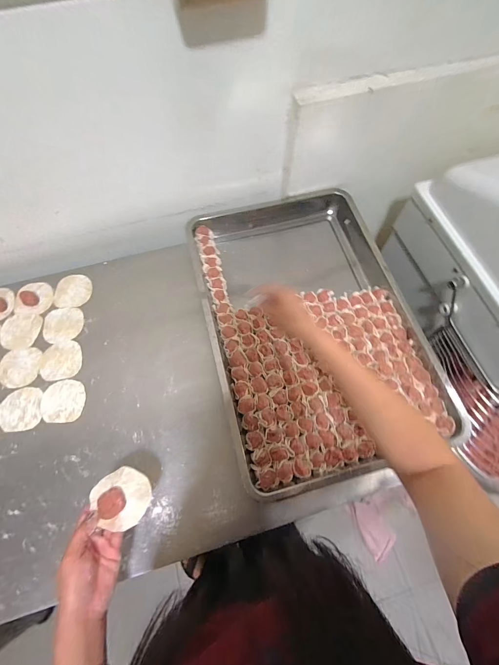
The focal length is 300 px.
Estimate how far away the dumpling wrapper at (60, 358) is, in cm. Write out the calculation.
Edge pixels: (40, 361), (82, 361)
Real span: about 8.3 cm
Apparent span = 82 - 40 = 42 px
Distance from the camera = focal length * real span / apparent span = 300 * 8.3 / 42 = 59.3 cm
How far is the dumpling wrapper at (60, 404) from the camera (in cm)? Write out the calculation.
Edge pixels: (40, 401), (85, 401)
Real span: about 8.5 cm
Apparent span = 85 - 40 = 45 px
Distance from the camera = focal length * real span / apparent span = 300 * 8.5 / 45 = 56.7 cm
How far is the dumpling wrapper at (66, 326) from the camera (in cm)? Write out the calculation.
Edge pixels: (43, 326), (83, 326)
Real span: about 8.6 cm
Apparent span = 83 - 43 = 40 px
Distance from the camera = focal length * real span / apparent span = 300 * 8.6 / 40 = 64.5 cm
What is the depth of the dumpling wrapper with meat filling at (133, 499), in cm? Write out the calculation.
Edge pixels: (122, 466), (122, 532)
Real span: about 9.2 cm
Apparent span = 532 - 466 = 66 px
Distance from the camera = focal length * real span / apparent span = 300 * 9.2 / 66 = 41.8 cm
